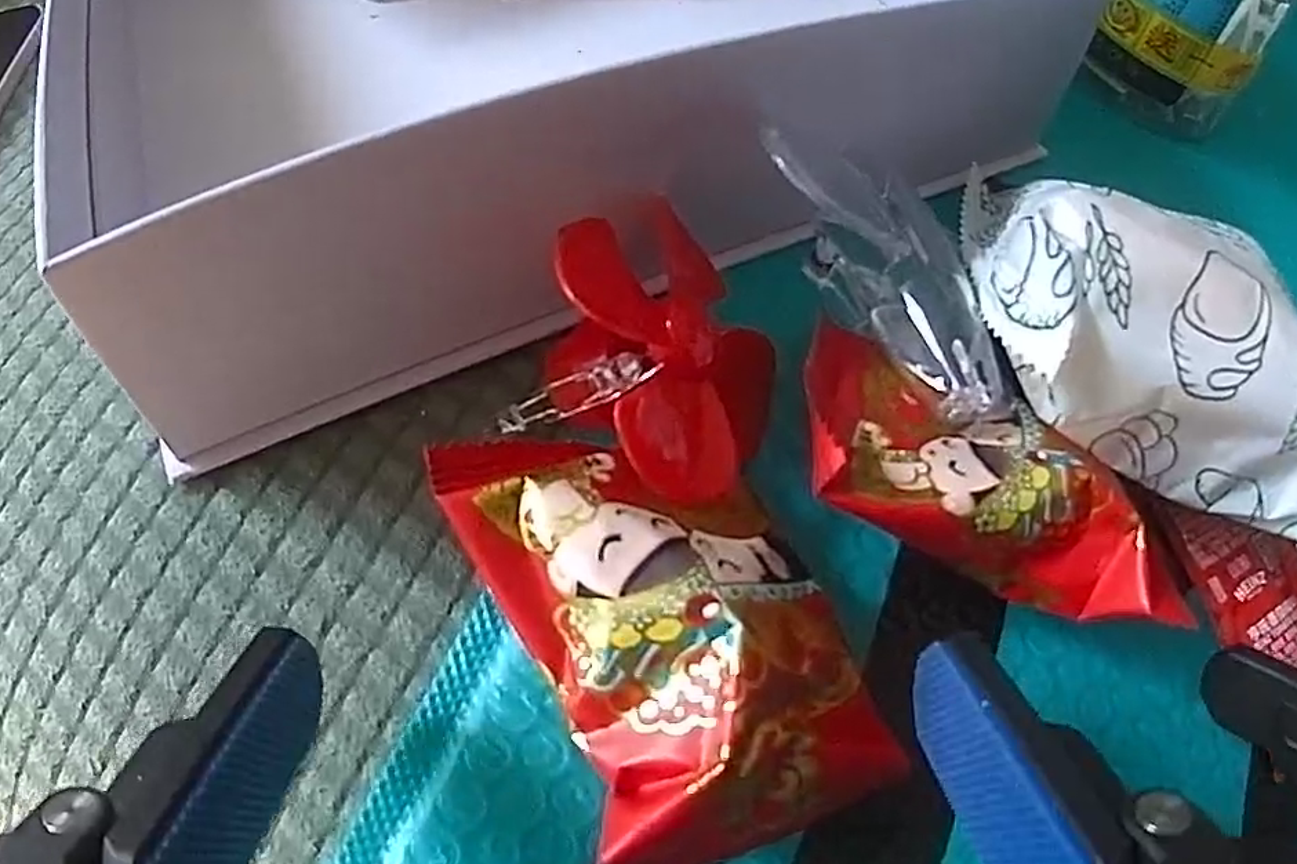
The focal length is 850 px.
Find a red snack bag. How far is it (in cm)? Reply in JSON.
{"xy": [689, 648], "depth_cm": 10.8}
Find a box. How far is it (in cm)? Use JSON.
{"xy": [305, 199], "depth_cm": 11.0}
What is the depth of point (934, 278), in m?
0.144
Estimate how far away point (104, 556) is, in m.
0.134
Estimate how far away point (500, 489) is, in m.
0.119
